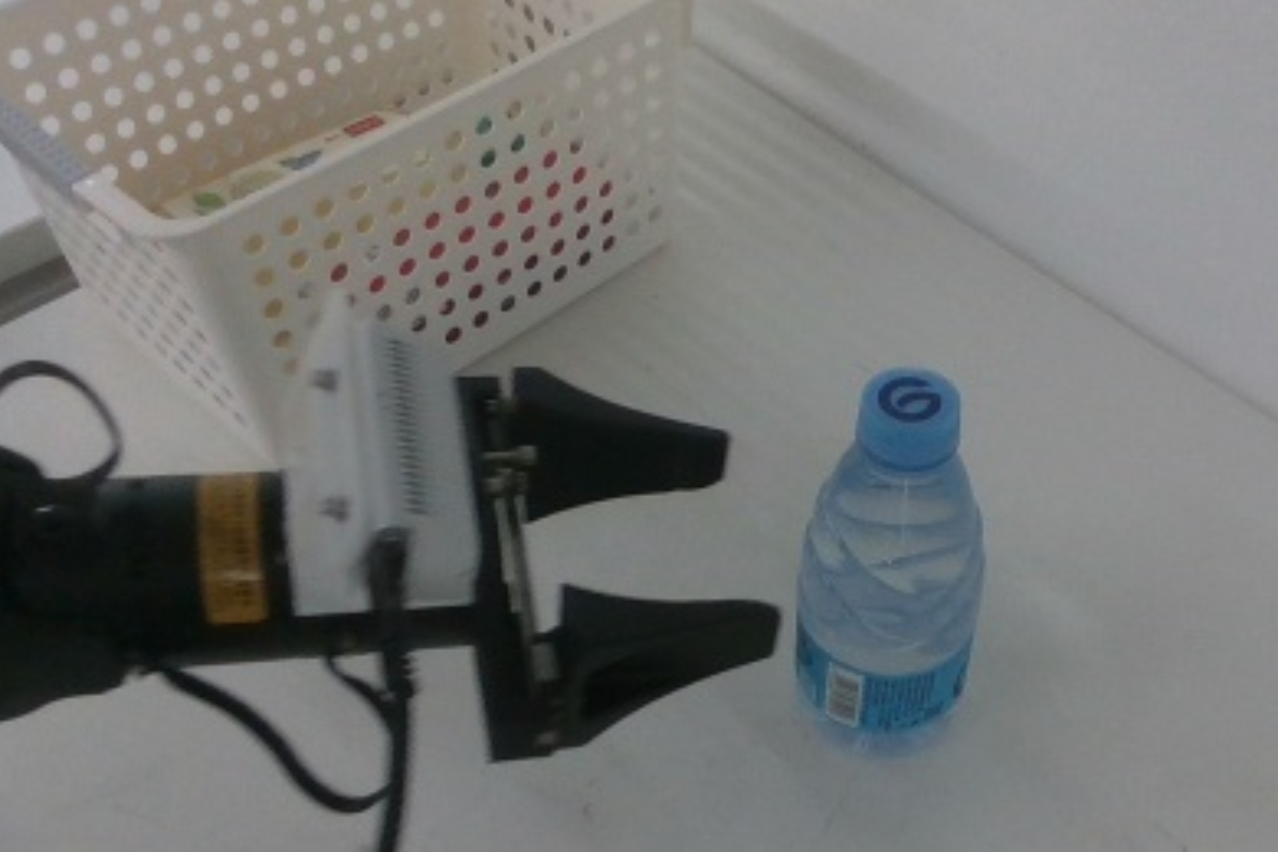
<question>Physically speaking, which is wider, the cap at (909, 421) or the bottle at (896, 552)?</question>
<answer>bottle</answer>
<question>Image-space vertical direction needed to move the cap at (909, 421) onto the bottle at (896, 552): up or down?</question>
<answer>down</answer>
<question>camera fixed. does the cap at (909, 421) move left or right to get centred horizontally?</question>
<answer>left</answer>
